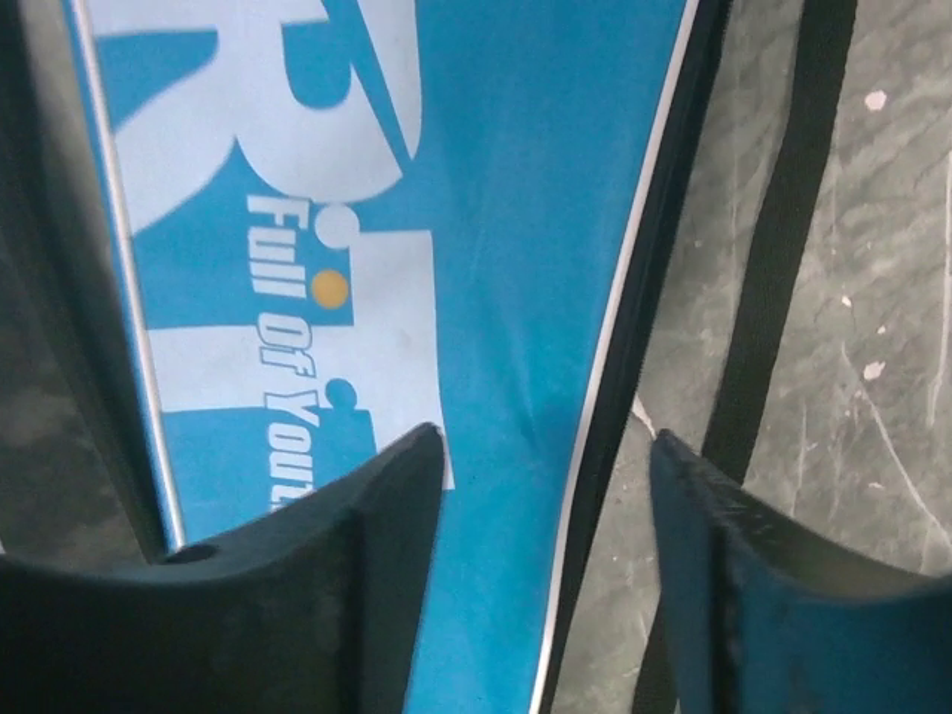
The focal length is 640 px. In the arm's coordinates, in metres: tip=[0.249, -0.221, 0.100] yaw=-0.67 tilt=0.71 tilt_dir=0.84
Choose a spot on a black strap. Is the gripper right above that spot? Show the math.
Black strap: at (826, 29)
Where the gripper would land: (545, 395)
Offset right in the image ≈ 0.093 m
Offset up in the image ≈ 0.115 m
Image right, in the arm's axes = (cos(yaw), sin(yaw)) = (cos(-0.67), sin(-0.67)) = (0.784, -0.621)
Image up, in the arm's axes = (-sin(yaw), cos(yaw)) = (0.621, 0.784)
Move = offset right × image right + offset up × image up = 0.093 × (0.784, -0.621) + 0.115 × (0.621, 0.784) = (0.144, 0.032) m
Goal = tip + move = (0.249, -0.221) + (0.144, 0.032) = (0.393, -0.189) m
Length of the move = √(0.144² + 0.032²) = 0.148 m
Lined up (within 0.02 m)? 0.148 ≥ 0.02, so no
